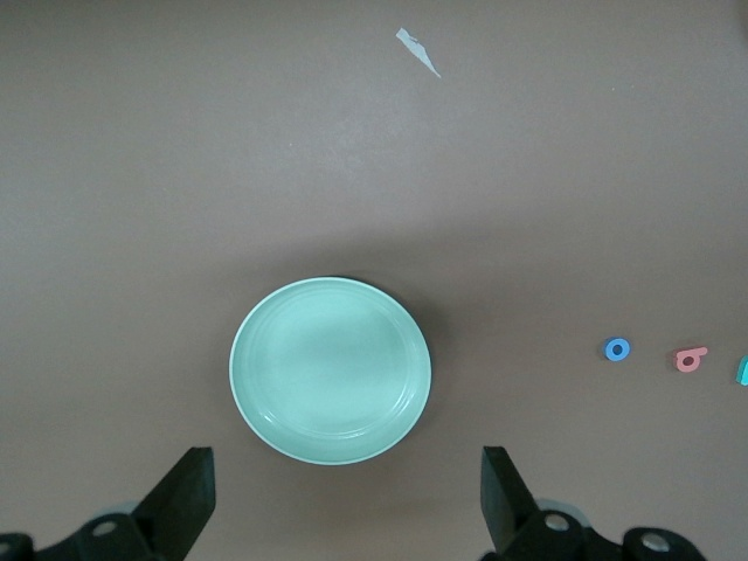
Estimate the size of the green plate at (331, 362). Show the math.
Real size ≈ 19.9 cm
Opposite edges: (261, 302), (399, 440)
Size in the image = √((399 - 261)² + (440 - 302)²) = 195 px
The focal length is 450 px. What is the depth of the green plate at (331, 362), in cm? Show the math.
Distance = focal length × real size / size in the image = 450 × 19.9 / 195 = 45.9 cm
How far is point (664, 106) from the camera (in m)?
0.420
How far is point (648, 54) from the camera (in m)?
0.410
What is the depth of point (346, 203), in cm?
43.8
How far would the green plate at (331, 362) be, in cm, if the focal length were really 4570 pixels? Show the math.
Distance = focal length × real size / size in the image = 4570 × 19.9 / 195 = 466.4 cm
